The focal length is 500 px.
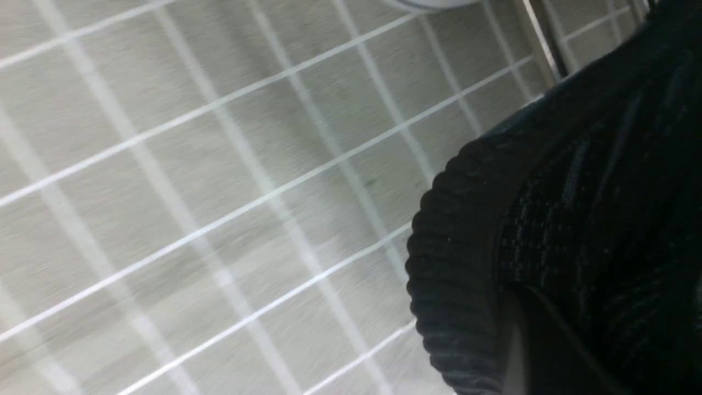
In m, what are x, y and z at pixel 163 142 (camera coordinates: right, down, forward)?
(-0.089, -0.029, 0.225)

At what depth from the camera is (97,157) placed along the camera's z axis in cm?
21.6

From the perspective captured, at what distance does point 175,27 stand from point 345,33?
0.082 metres

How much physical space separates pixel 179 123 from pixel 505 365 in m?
0.190

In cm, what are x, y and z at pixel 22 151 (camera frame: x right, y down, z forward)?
(-14.0, -2.3, 20.7)

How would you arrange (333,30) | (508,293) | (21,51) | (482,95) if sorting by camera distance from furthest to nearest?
(482,95) > (333,30) > (21,51) > (508,293)

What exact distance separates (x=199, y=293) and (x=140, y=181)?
57mm

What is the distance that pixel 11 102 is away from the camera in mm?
205

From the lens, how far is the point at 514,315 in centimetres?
9.6

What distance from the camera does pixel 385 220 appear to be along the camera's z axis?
263mm

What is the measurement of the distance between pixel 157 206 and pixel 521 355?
185mm

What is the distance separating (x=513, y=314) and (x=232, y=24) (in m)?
0.196

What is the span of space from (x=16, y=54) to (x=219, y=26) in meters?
0.084

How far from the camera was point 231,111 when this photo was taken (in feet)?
0.772

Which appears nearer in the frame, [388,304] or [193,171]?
[193,171]

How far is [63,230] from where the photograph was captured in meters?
0.212

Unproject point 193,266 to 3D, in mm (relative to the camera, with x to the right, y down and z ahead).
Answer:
(-78, 28, 231)

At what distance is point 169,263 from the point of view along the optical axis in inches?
8.96

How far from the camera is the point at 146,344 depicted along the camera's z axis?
0.225 metres

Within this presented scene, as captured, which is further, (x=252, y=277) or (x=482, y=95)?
(x=482, y=95)

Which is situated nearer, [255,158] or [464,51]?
[255,158]

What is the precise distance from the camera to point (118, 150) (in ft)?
0.719

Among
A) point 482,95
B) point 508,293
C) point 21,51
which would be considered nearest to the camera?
point 508,293
